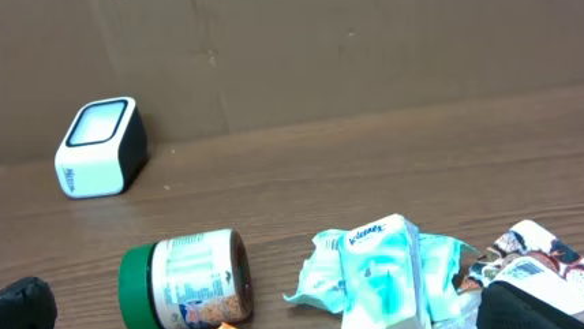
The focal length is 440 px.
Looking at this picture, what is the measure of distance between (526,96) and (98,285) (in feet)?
1.79

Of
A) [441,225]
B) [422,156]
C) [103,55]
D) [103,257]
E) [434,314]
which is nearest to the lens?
[434,314]

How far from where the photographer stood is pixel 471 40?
564mm

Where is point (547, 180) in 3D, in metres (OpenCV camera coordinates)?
(0.234, 0.015, 0.418)

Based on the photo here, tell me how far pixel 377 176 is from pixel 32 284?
414mm

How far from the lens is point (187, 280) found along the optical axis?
0.30 metres

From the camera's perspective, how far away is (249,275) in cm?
35.8

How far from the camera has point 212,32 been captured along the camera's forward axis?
0.58 meters

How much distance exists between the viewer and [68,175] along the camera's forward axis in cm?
54.3

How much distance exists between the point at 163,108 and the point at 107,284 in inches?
12.33

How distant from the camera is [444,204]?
0.42 metres

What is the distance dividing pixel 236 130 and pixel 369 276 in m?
0.41

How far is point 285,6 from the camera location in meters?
0.56

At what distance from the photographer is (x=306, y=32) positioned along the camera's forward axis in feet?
1.88

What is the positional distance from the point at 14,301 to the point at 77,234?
1.480 feet

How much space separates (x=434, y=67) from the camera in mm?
586

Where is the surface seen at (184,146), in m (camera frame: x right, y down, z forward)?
(-0.157, -0.026, 0.641)

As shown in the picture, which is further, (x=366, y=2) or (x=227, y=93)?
(x=227, y=93)

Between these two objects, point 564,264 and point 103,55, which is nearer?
point 564,264

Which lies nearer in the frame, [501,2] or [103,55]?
[501,2]

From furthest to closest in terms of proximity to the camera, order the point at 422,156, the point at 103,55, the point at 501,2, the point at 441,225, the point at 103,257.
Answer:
the point at 103,55 → the point at 501,2 → the point at 422,156 → the point at 103,257 → the point at 441,225

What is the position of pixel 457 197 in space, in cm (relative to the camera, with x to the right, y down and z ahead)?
(15.3, 3.0, 42.0)

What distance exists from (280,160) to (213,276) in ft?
0.87
